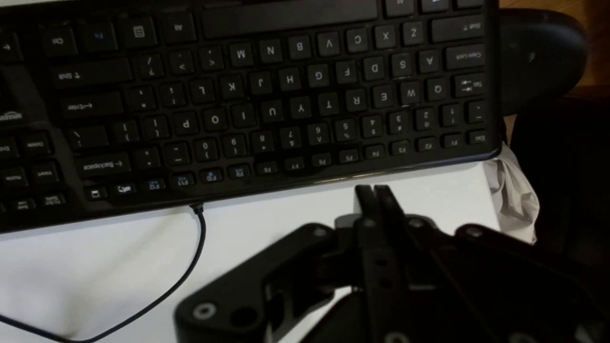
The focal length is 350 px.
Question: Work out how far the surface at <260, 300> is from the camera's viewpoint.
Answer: 0.091 metres

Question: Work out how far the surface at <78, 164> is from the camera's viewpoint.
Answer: 0.227 metres

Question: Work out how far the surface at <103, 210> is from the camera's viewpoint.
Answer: 0.237 metres

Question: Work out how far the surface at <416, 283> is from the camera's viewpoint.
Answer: 0.109 metres

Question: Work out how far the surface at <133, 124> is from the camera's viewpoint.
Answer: 0.225 metres

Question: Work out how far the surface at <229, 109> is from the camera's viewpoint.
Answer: 0.231 metres

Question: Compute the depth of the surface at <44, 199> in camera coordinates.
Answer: 0.229 metres

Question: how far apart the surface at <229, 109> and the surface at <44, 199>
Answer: 0.135 metres

